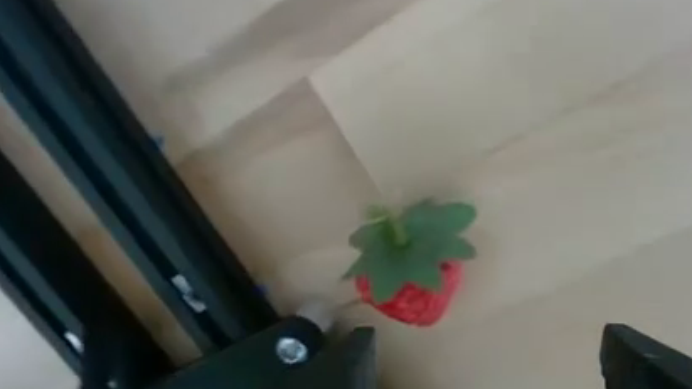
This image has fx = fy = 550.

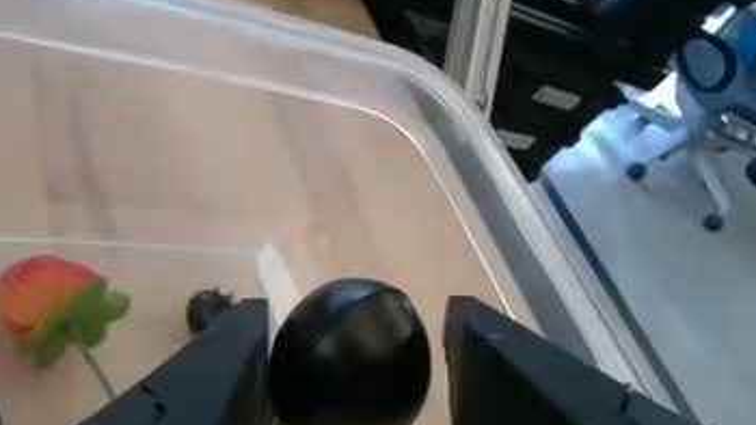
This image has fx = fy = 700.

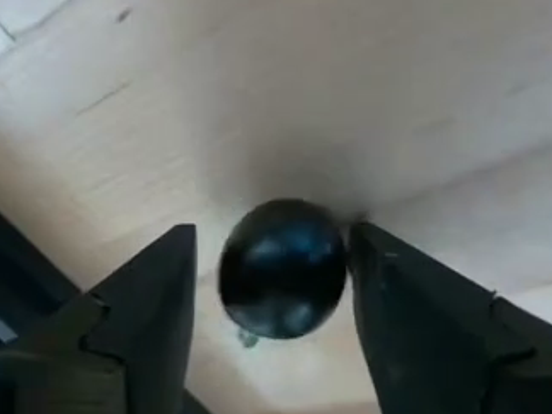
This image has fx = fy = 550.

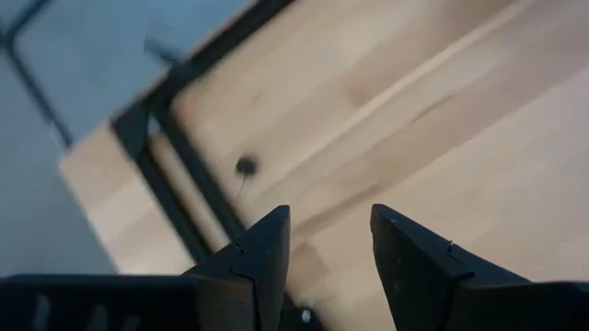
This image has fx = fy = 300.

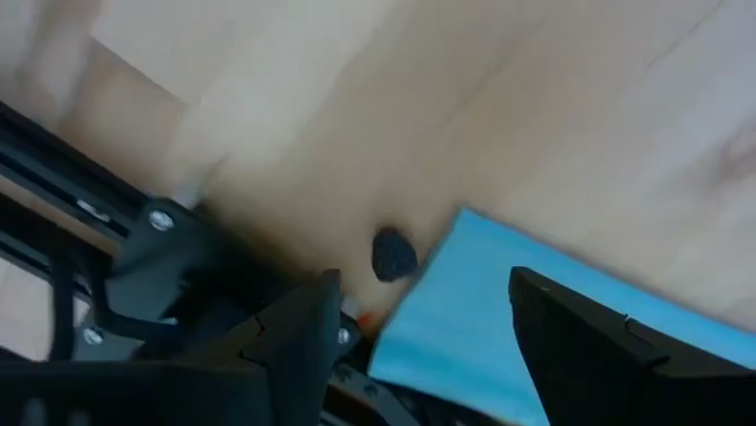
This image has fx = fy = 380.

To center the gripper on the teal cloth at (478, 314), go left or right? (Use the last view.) right
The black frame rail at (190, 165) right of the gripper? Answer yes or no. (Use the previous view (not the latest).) No
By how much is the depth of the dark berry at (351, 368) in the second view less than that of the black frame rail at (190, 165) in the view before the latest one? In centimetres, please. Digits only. 25.4
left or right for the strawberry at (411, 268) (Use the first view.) left
